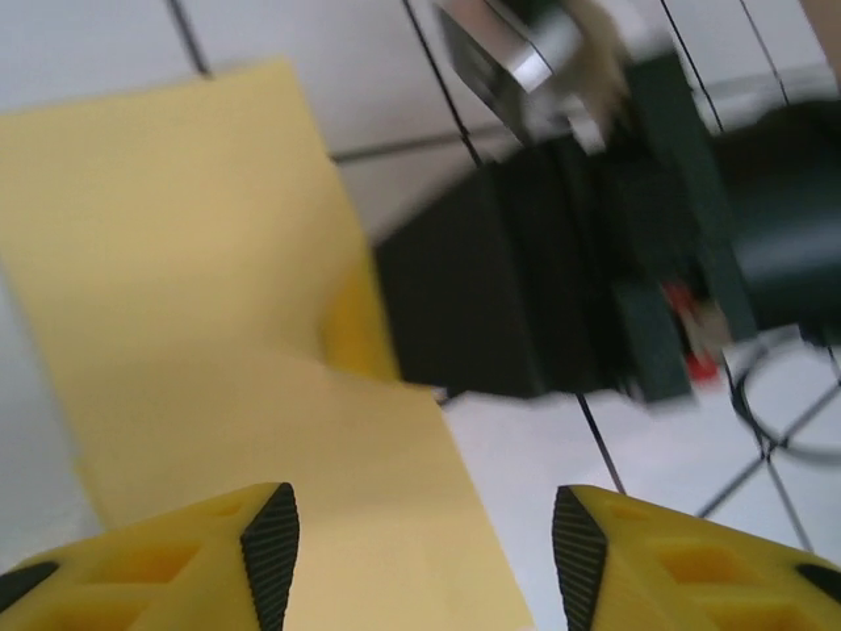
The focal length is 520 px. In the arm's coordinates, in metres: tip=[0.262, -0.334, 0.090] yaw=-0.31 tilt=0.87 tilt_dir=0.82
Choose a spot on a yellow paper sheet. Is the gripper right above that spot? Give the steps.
Yellow paper sheet: pixel (179, 230)
Spot straight below the gripper: (306, 495)
Error right in the image ≈ -0.047 m
Error up in the image ≈ 0.082 m
Image right, in the arm's axes = (cos(yaw), sin(yaw)) = (cos(-0.31), sin(-0.31)) = (0.952, -0.305)
Image up, in the arm's axes = (-sin(yaw), cos(yaw)) = (0.305, 0.952)
Move = error right × image right + error up × image up = -0.047 × (0.952, -0.305) + 0.082 × (0.305, 0.952) = (-0.020, 0.092) m
Target = tip + move = (0.262, -0.334) + (-0.020, 0.092) = (0.242, -0.242) m
Length of the move = √((-0.020)² + 0.092²) = 0.094 m
Lined up (within 0.02 m)? 0.094 ≥ 0.02, so no
